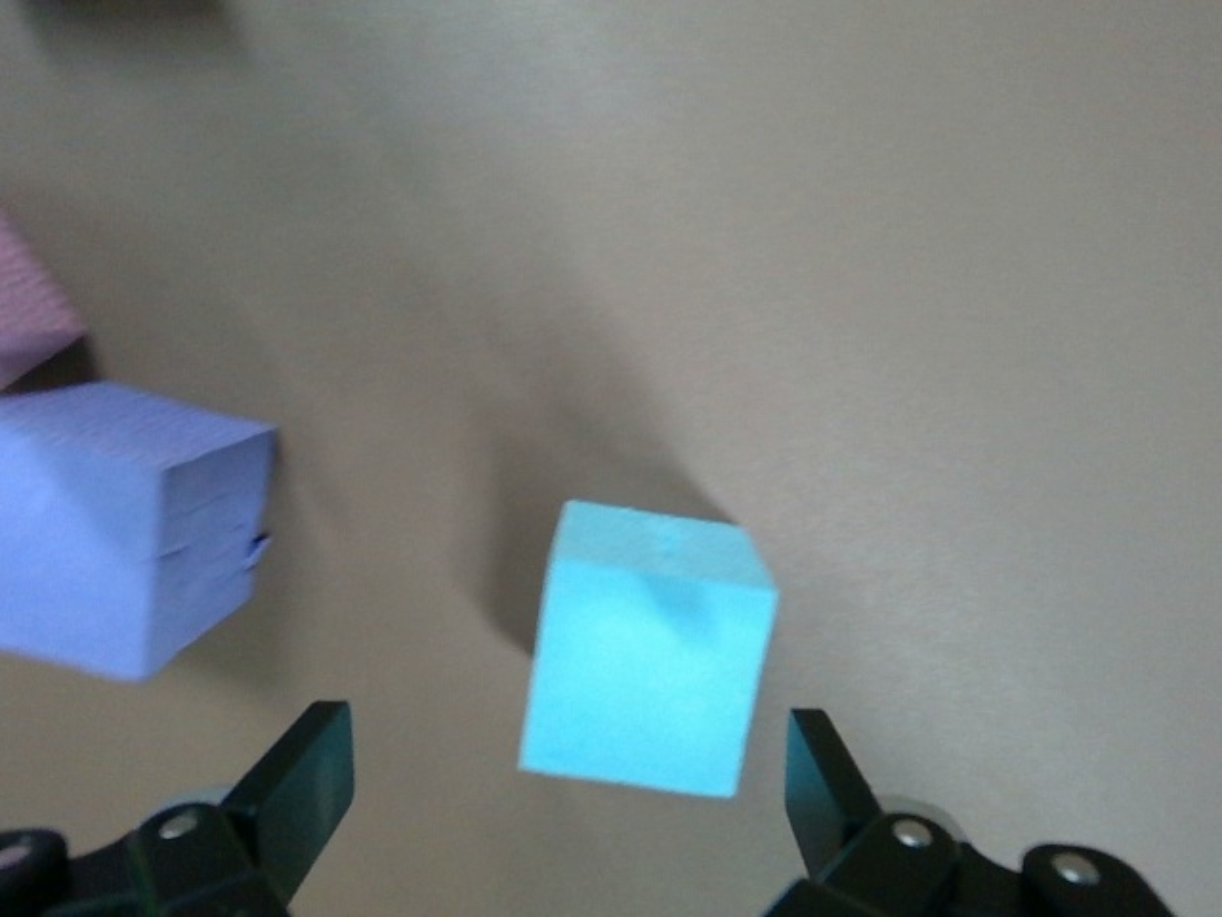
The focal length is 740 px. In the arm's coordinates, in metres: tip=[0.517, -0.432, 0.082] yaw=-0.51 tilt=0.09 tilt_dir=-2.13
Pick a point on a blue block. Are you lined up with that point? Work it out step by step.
Blue block: pixel (659, 602)
Where the gripper would land: (578, 683)
Offset right in the image ≈ 0.022 m
Offset up in the image ≈ 0.023 m
Image right, in the arm's axes = (cos(yaw), sin(yaw)) = (cos(-0.51), sin(-0.51)) = (0.873, -0.488)
Image up, in the arm's axes = (-sin(yaw), cos(yaw)) = (0.488, 0.873)
Move = offset right × image right + offset up × image up = 0.022 × (0.873, -0.488) + 0.023 × (0.488, 0.873) = (0.030, 0.009) m
Goal = tip + move = (0.517, -0.432) + (0.030, 0.009) = (0.547, -0.423) m
Distance to move = √(0.030² + 0.009²) = 0.031 m
Lined up (within 0.02 m)? 0.031 ≥ 0.02, so no
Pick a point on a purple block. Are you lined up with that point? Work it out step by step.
Purple block: pixel (41, 323)
Where the gripper would land: (578, 683)
Offset right in the image ≈ -0.160 m
Offset up in the image ≈ 0.096 m
Image right, in the arm's axes = (cos(yaw), sin(yaw)) = (cos(-0.51), sin(-0.51)) = (0.873, -0.488)
Image up, in the arm's axes = (-sin(yaw), cos(yaw)) = (0.488, 0.873)
Move = offset right × image right + offset up × image up = -0.160 × (0.873, -0.488) + 0.096 × (0.488, 0.873) = (-0.093, 0.162) m
Goal = tip + move = (0.517, -0.432) + (-0.093, 0.162) = (0.424, -0.270) m
Distance to move = √((-0.093)² + 0.162²) = 0.187 m
Lined up (within 0.02 m)? 0.187 ≥ 0.02, so no
